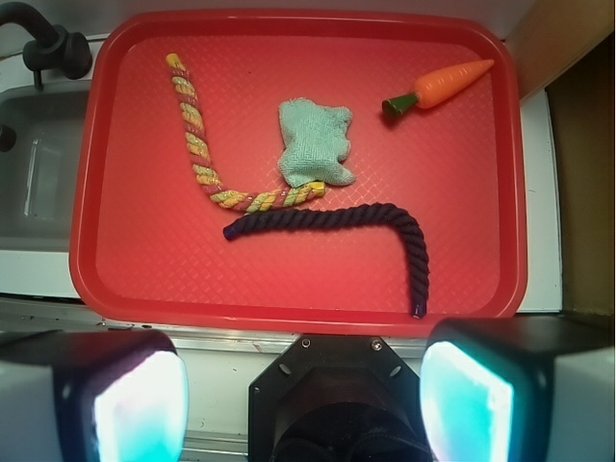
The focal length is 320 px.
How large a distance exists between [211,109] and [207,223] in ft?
0.372

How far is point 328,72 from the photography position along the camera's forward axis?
12.08 inches

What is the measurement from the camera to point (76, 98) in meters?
0.329

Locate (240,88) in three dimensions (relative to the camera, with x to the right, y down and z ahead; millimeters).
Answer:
(-52, -145, 308)

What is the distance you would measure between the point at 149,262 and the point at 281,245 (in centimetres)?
12.5

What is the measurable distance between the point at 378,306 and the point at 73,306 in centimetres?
29.3

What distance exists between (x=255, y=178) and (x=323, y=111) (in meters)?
0.088

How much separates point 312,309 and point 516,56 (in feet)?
1.047

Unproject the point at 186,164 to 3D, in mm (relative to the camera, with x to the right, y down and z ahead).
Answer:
(-102, -69, 302)

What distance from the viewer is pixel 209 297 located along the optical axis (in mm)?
288

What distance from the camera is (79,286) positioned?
0.283m

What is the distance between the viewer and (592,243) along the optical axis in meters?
0.252

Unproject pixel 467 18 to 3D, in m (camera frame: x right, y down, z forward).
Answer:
(0.172, -0.214, 0.291)

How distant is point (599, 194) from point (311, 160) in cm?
24.9

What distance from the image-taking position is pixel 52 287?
30.4 cm

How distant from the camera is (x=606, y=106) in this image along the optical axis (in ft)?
0.752

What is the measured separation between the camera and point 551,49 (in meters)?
0.241

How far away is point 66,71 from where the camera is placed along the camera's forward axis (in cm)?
31.8
